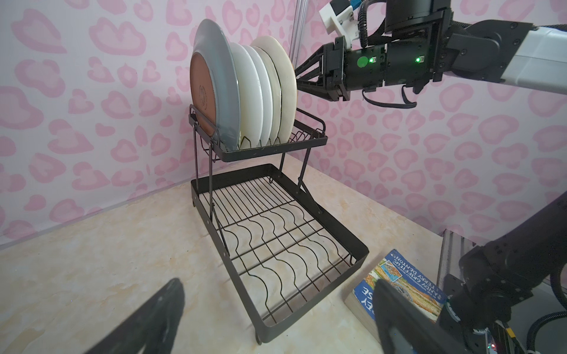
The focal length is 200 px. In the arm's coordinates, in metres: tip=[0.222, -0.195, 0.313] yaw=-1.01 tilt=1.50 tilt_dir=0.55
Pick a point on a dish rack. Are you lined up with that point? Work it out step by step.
Dish rack: at (288, 252)
Where the gripper would land, going straight down: below the picture
Gap right in the picture ≈ 0.075 m
Gap up in the picture ≈ 0.262 m
Picture right, in the arm's axes = (cos(yaw), sin(yaw)) = (cos(-1.01), sin(-1.01)) = (0.532, -0.847)
Picture up, in the arm's axes = (-sin(yaw), cos(yaw)) = (0.847, 0.532)
Move = gap right × picture right + gap up × picture up = 0.075 × (0.532, -0.847) + 0.262 × (0.847, 0.532) = (0.262, 0.076) m
Goal = tip + move = (0.222, -0.195) + (0.262, 0.076) = (0.484, -0.119) m
Distance to move = √(0.262² + 0.076²) = 0.273 m
Lined up (within 0.02 m)? 0.273 ≥ 0.02, so no
